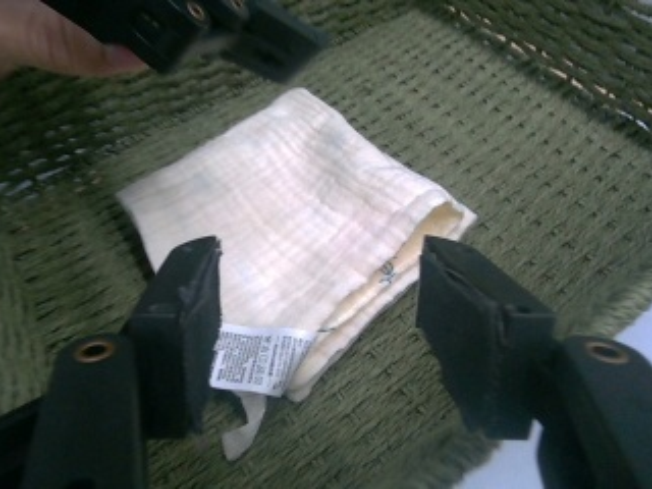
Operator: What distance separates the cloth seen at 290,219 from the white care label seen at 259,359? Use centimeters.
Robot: 8.0 centimeters
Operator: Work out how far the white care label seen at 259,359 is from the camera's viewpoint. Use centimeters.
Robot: 19.1 centimeters
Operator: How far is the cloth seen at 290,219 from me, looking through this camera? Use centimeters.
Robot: 23.8 centimeters
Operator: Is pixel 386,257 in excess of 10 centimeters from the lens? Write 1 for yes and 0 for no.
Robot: 1
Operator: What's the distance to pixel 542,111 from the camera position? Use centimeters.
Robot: 31.3 centimeters
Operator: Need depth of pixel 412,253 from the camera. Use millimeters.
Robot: 220 millimeters
